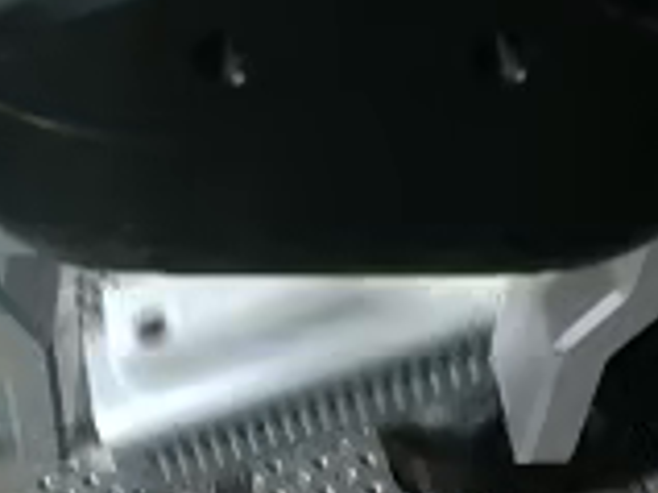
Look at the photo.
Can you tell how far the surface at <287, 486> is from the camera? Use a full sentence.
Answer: The depth of the surface at <287, 486> is 52.1 cm.
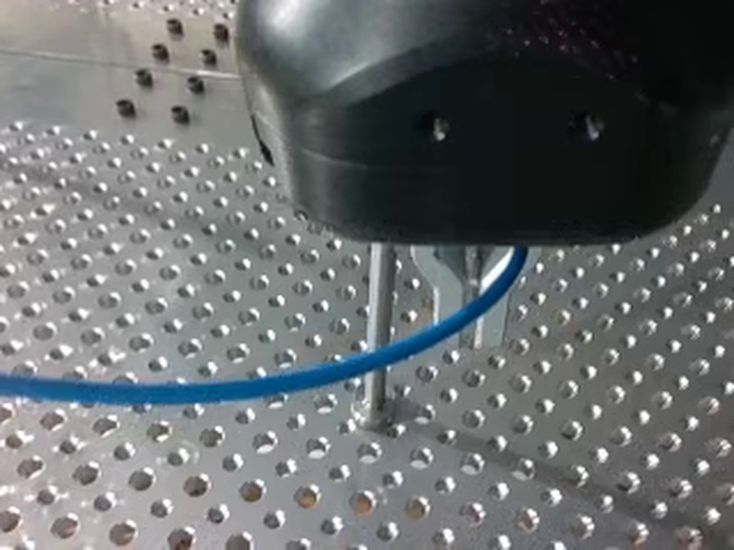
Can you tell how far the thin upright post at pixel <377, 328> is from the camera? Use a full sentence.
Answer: The depth of the thin upright post at pixel <377, 328> is 23.7 cm.
